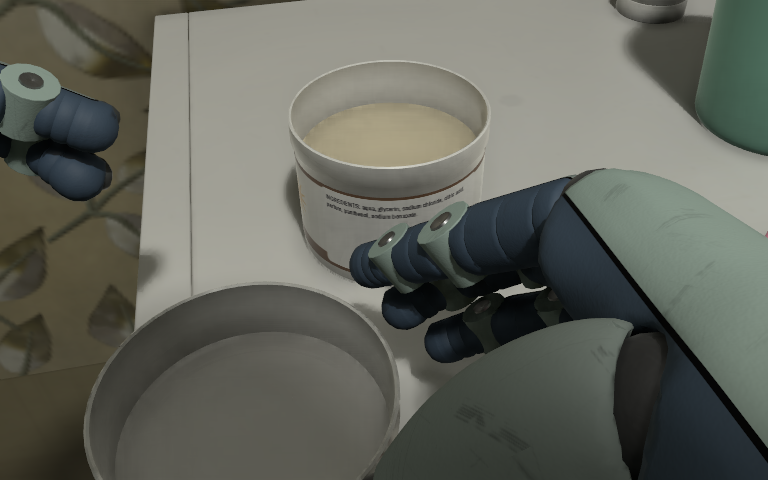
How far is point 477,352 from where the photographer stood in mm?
186

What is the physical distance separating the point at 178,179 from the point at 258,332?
0.124 meters

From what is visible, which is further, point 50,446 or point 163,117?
point 50,446

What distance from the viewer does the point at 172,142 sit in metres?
0.307

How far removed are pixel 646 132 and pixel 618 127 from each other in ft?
0.037

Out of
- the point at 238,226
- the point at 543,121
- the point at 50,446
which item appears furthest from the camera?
the point at 50,446

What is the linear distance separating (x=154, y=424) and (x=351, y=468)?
0.046 meters

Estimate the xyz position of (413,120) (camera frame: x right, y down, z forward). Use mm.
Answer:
(10, -42, 256)

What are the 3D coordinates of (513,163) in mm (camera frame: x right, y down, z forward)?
(51, -30, 291)

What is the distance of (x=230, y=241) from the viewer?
260mm

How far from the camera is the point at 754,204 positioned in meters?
0.269

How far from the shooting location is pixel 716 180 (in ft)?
0.919

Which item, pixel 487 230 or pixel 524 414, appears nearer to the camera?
pixel 524 414

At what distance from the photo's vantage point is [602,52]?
358mm

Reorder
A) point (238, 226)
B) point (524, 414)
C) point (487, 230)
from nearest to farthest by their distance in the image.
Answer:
point (524, 414)
point (487, 230)
point (238, 226)

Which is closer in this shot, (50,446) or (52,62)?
(52,62)

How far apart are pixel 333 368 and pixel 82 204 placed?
1.150ft

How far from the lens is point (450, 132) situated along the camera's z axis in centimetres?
25.0

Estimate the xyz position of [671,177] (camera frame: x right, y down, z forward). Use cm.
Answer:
(11.0, -2.4, 28.2)

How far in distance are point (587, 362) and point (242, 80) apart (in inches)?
11.56

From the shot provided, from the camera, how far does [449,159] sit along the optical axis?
211 mm

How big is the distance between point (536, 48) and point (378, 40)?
0.258ft

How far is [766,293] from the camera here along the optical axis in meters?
0.073
